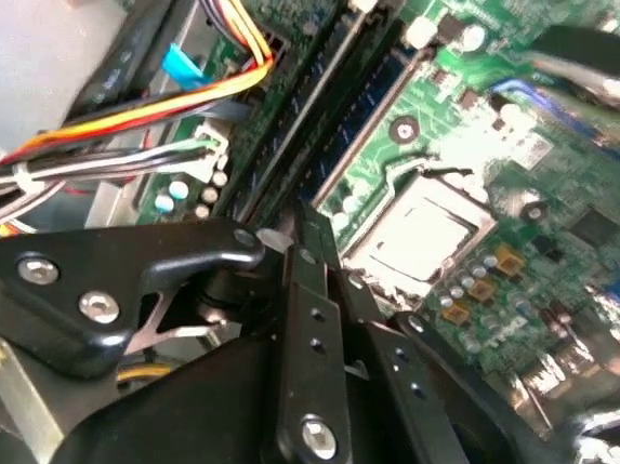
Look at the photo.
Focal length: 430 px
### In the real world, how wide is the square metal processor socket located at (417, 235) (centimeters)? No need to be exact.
6

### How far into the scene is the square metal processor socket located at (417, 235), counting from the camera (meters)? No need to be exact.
0.19

